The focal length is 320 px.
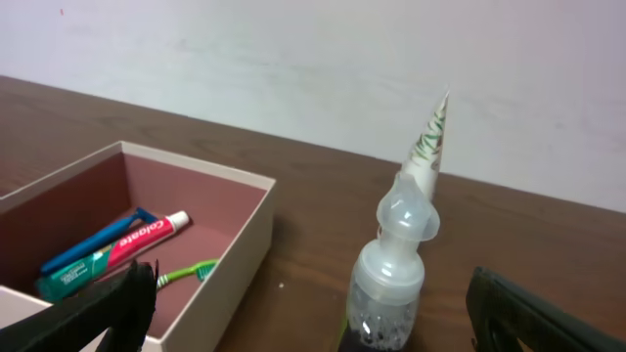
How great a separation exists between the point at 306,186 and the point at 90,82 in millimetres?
560

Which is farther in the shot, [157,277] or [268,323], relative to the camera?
[157,277]

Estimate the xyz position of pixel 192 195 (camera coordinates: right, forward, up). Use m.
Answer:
(-0.132, 0.356, -0.023)

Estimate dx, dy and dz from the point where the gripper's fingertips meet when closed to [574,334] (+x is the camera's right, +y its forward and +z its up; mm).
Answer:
(53, -32, 3)

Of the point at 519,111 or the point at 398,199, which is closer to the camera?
the point at 398,199

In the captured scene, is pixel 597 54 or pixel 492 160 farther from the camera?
pixel 492 160

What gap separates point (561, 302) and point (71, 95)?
0.94 meters

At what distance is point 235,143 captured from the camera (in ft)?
1.95

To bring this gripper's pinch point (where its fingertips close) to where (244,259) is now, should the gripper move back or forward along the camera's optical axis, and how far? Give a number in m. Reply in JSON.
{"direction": "forward", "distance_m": 0.180}

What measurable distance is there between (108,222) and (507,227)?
540 millimetres

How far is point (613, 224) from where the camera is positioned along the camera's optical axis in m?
0.52

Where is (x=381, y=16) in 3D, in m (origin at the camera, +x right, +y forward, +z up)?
(0.114, 0.502, 0.252)

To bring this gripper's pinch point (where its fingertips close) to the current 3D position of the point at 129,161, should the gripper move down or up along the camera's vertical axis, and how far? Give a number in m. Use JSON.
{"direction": "up", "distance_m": 0.049}

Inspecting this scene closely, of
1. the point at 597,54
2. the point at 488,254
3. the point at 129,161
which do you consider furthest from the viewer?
the point at 597,54

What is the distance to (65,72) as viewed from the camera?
0.69 metres

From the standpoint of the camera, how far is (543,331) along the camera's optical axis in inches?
2.59

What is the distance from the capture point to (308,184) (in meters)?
0.51

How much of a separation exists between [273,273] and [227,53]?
0.43m

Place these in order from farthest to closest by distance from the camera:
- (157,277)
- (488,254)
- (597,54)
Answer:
(597,54), (488,254), (157,277)

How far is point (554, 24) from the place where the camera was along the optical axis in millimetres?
457

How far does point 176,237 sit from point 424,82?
0.45 meters

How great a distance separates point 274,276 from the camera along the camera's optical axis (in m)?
0.34

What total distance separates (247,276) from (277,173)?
23.6cm

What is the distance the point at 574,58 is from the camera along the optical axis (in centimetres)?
47.0

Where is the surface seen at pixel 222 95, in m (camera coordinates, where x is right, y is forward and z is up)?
(-0.174, 0.631, 0.158)

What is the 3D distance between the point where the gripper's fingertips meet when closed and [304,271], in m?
0.26

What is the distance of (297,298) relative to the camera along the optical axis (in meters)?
0.32
